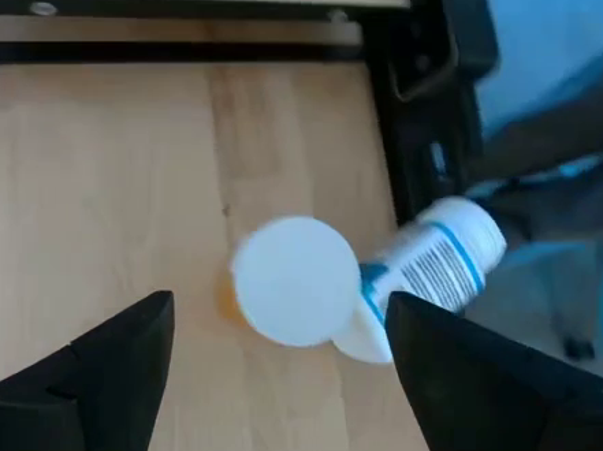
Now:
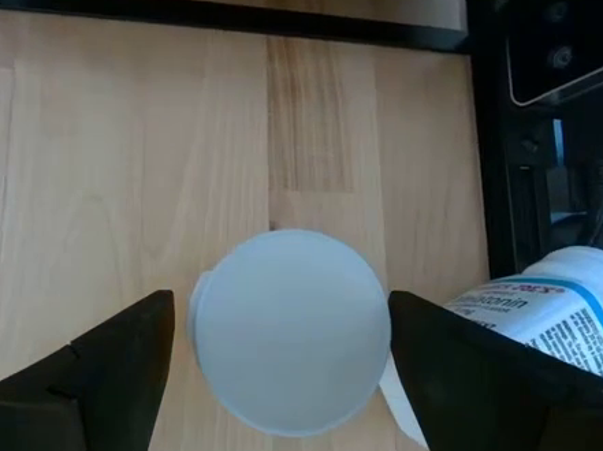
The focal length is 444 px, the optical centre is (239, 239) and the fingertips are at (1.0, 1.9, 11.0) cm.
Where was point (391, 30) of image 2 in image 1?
[304, 49]
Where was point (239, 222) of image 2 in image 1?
[200, 208]
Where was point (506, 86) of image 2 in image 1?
[393, 85]
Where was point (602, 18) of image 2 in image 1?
[442, 35]
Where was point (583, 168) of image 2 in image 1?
[449, 141]
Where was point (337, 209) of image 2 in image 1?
[276, 189]
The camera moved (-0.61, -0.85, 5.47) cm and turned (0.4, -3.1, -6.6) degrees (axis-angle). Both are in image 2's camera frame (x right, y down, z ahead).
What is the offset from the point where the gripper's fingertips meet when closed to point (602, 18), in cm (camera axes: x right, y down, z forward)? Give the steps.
Same point in image 1: (442, 35)
Lens distortion: small
With the camera's turn undone = (442, 35) rotated by (-0.4, 3.1, 6.6) degrees = (494, 60)
Parallax in x = 494 - 602 = -108 px
Pixels from centre = 494 - 239 = 255 px
Depth = (focal length * move right - pixels from centre * move ahead) / parallax = (444 * (-0.61) - 255 * 5.47) / (-108) = (-270.84 - 1394.85) / (-108) = -1665.69 / (-108) = 15.4 cm
Right of the camera ≈ 12.8 cm
Down from the camera ≈ -7.8 cm
From the fingertips = (right, down, depth) - fingertips = (12.8, -7.8, 15.4) - (1.0, 1.9, 11.0) = (11.8, -9.7, 4.4) cm
Is that point where the fingertips would close? no
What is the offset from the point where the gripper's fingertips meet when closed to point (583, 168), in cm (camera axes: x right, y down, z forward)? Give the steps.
Same point in image 1: (449, 141)
Lens distortion: small
With the camera's turn undone = (449, 141) rotated by (-0.4, 3.1, 6.6) degrees = (489, 168)
Parallax in x = 489 - 583 = -94 px
Pixels from centre = 489 - 239 = 250 px
Depth = (focal length * move right - pixels from centre * move ahead) / parallax = (444 * (-0.61) - 250 * 5.47) / (-94) = (-270.84 - 1367.5) / (-94) = -1638.34 / (-94) = 17.4 cm
Right of the camera ≈ 13.7 cm
Down from the camera ≈ -2.8 cm
From the fingertips = (right, down, depth) - fingertips = (13.7, -2.8, 17.4) - (1.0, 1.9, 11.0) = (12.7, -4.7, 6.4) cm
Is that point where the fingertips would close? no
